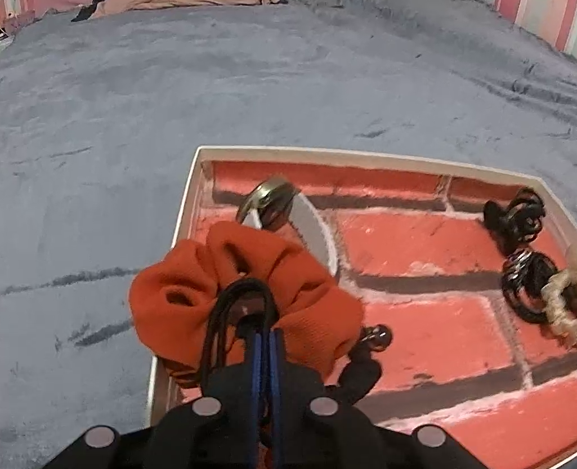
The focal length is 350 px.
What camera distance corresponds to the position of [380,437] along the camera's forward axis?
0.206ft

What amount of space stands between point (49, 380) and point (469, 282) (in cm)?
26.9

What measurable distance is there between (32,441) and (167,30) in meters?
0.795

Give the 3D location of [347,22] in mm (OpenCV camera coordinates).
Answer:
(187, -643, 903)

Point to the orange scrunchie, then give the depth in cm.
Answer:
[204, 295], 13.3 cm

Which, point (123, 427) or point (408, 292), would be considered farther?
point (408, 292)

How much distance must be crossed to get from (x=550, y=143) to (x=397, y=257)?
464 mm

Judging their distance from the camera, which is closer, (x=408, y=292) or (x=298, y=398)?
(x=298, y=398)

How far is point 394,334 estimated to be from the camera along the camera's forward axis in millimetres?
186

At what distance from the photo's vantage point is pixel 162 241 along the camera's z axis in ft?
0.714

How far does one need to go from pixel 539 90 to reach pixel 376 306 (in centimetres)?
70.3

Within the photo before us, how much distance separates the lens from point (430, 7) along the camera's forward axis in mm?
897

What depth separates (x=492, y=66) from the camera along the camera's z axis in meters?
0.653

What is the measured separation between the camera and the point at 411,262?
22.9 centimetres

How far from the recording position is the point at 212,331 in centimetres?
12.4

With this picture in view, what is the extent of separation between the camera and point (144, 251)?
0.209m

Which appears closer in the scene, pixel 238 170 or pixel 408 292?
pixel 408 292

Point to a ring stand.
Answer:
[273, 205]

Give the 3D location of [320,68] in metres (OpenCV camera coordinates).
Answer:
(0.054, -0.263, 0.506)
